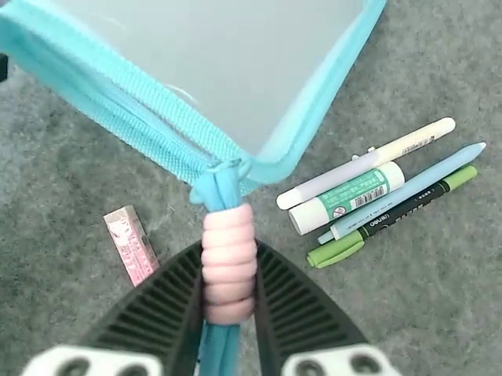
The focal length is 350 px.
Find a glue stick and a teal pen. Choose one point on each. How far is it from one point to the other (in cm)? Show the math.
Glue stick: pixel (379, 182), depth ≈ 24.7 cm
Teal pen: pixel (353, 221), depth ≈ 24.5 cm
Gap across the image ≈ 3.3 cm
Depth gap = 24.7 − 24.5 = 0.2 cm
Total distance = √(gap across the image² + depth gap²) = √(3.3² + 0.2²) = 3.3 cm
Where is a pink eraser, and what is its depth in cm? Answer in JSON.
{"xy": [124, 226], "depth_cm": 22.9}
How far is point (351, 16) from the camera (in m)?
0.26
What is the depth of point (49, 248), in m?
0.24
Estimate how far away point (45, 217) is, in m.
0.24
